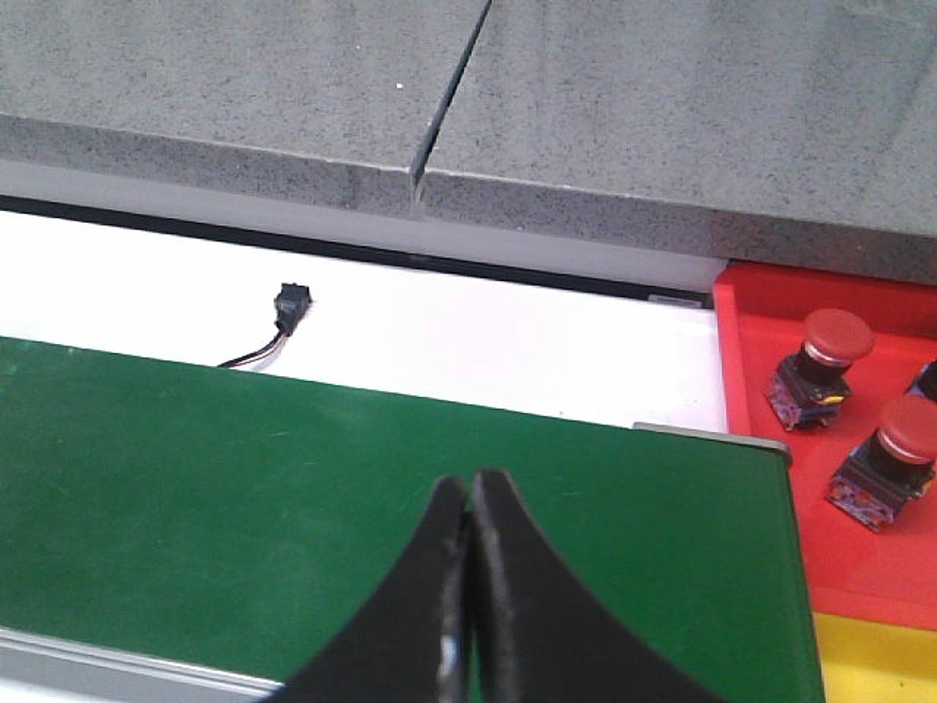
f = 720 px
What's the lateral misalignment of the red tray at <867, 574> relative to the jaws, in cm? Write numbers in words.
right: twenty-one centimetres
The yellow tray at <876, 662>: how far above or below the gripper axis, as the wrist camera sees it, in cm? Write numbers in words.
down: twenty centimetres
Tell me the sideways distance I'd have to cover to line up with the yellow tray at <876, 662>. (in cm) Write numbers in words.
right: twenty centimetres
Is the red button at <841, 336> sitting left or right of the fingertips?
right
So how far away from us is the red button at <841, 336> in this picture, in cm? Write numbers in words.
forty-one centimetres
